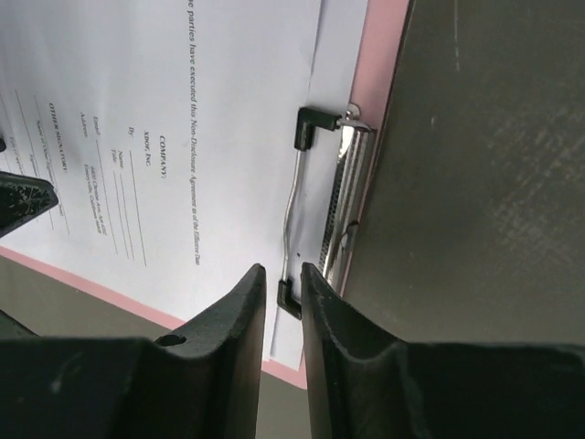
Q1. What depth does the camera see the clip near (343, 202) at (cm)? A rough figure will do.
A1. 14 cm

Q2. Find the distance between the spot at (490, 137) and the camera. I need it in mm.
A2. 114 mm

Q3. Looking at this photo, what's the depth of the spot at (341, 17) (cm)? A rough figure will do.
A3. 11 cm

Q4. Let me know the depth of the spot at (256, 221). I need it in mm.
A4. 164 mm

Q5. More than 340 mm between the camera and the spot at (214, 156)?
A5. nope

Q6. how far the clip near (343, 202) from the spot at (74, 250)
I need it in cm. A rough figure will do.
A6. 19 cm

